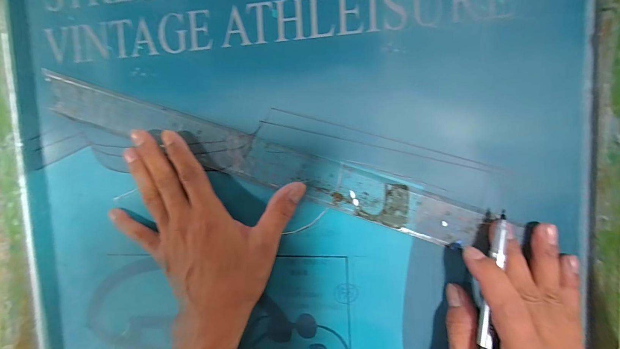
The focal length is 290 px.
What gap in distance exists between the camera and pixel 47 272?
290 mm

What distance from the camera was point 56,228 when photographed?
28.4 cm

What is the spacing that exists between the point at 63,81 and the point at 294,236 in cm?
25.9

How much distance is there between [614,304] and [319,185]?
0.226 m

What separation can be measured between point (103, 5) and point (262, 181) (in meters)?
0.216

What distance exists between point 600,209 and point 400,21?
0.678 feet

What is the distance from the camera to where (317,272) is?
253mm

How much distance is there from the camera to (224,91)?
0.827 feet

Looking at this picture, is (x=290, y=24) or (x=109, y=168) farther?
(x=109, y=168)

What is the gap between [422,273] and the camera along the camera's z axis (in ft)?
0.788

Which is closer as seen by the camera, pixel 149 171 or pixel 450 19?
pixel 450 19

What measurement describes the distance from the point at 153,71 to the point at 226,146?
98mm

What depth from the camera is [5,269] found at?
270mm

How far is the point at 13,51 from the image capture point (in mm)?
273

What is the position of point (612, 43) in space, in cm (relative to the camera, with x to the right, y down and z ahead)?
(21.1, -9.1, 19.9)

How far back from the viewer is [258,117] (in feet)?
0.816

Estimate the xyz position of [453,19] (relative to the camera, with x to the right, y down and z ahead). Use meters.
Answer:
(0.111, -0.120, 0.221)

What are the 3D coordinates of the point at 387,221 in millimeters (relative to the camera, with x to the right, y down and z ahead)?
(66, 39, 240)

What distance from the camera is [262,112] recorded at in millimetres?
248

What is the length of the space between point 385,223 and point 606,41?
20.4 centimetres
